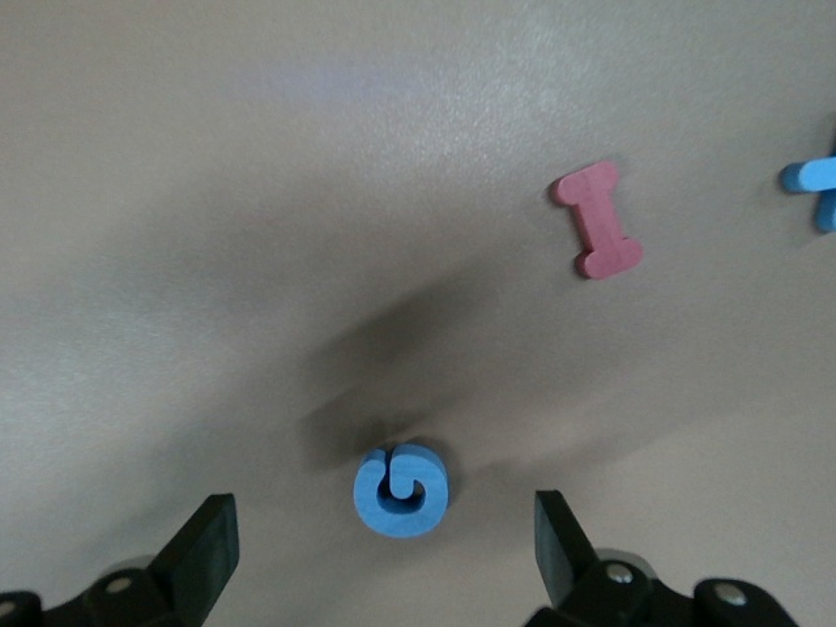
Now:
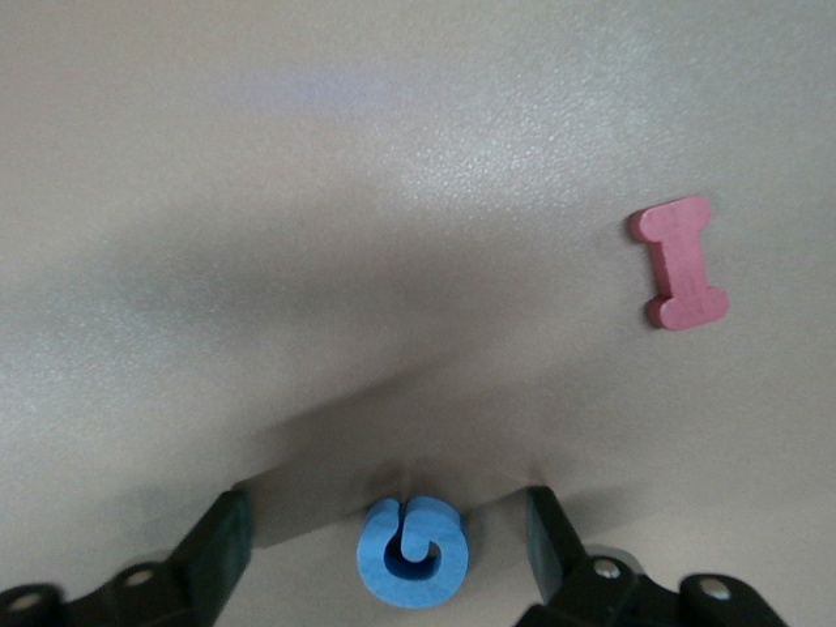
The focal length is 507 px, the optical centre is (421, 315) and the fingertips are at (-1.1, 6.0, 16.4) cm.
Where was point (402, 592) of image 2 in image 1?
[396, 524]
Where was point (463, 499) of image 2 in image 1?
[441, 442]
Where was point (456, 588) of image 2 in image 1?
[440, 517]
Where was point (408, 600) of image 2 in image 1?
[401, 530]
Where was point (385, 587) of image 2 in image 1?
[381, 522]
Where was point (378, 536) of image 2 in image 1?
[370, 480]
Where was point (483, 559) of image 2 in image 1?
[463, 491]
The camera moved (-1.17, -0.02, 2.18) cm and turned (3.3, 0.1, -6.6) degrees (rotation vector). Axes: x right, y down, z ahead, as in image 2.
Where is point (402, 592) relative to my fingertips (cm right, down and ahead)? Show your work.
Same point in image 1: (396, 524)
Lens distortion: small
With the camera's turn undone = (396, 524) rotated by (-3.3, -0.1, 6.6) degrees = (368, 555)
Disparity in y = 555 - 592 = -37 px
Pixels from centre = 555 - 315 = 240 px
Depth = (focal length * move down - pixels from centre * move ahead) / disparity = (507 * (-0.02) - 240 * 2.18) / (-37) = (-10.14 - 523.2) / (-37) = -533.34 / (-37) = 14.4 cm
Right of the camera = (x - centre x) * depth / focal length = (402 - 421) * 14.4 / 507 = -0.5 cm
Down from the camera = (y - centre y) * depth / focal length = (592 - 315) * 14.4 / 507 = 7.9 cm
Offset = (right, down, depth) - fingertips = (-0.5, 7.9, 14.4) - (-1.1, 6.0, 16.4) = (0.6, 1.9, -2.0) cm
Between the fingers? maybe
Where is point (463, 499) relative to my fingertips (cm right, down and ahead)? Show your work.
Same point in image 1: (441, 442)
Lens distortion: small
With the camera's turn undone = (441, 442) rotated by (-3.3, -0.1, 6.6) degrees = (424, 475)
Disparity in x = 424 - 463 = -39 px
Pixels from centre = 424 - 421 = 3 px
Depth = (focal length * move right - pixels from centre * move ahead) / disparity = (507 * (-1.17) - 3 * 2.18) / (-39) = (-593.19 - 6.54) / (-39) = -599.73 / (-39) = 15.4 cm
Right of the camera = (x - centre x) * depth / focal length = (463 - 421) * 15.4 / 507 = 1.3 cm
Down from the camera = (y - centre y) * depth / focal length = (499 - 315) * 15.4 / 507 = 5.6 cm
Offset = (right, down, depth) - fingertips = (1.3, 5.6, 15.4) - (-1.1, 6.0, 16.4) = (2.4, -0.4, -1.0) cm
Between the fingers? maybe
